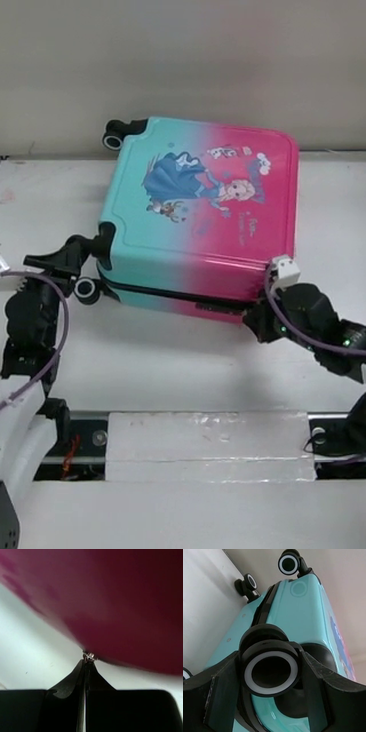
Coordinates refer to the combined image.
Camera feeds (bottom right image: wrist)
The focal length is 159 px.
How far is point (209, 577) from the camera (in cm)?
39.5
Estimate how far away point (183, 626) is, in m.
0.290
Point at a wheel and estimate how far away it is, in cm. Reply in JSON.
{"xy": [271, 671], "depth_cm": 13.2}
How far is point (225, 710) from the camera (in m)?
0.097
